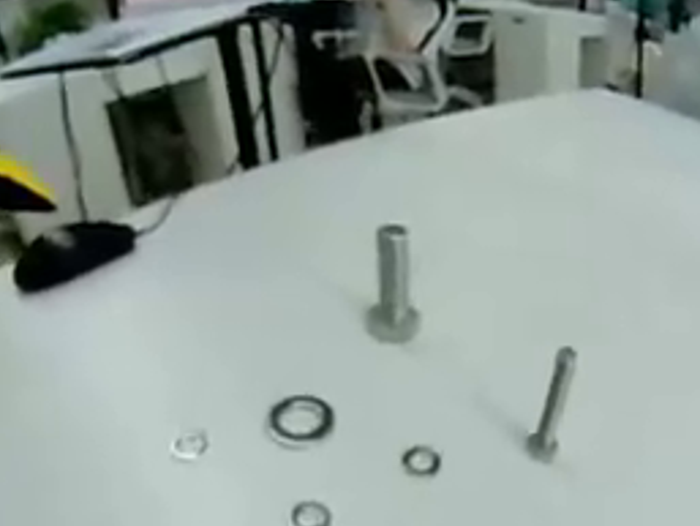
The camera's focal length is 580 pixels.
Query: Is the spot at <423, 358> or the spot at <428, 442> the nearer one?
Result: spot at <428, 442>
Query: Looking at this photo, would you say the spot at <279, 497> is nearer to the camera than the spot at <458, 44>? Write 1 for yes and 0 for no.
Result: 1
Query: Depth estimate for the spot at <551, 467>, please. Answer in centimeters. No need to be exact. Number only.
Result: 26
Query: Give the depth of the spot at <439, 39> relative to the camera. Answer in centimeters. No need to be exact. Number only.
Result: 228
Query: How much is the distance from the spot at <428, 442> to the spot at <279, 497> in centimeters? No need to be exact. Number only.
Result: 8
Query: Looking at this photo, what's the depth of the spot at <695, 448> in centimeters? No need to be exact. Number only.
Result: 26
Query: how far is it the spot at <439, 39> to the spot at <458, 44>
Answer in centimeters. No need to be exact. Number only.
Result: 93
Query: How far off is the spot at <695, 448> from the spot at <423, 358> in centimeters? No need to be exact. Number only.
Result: 17
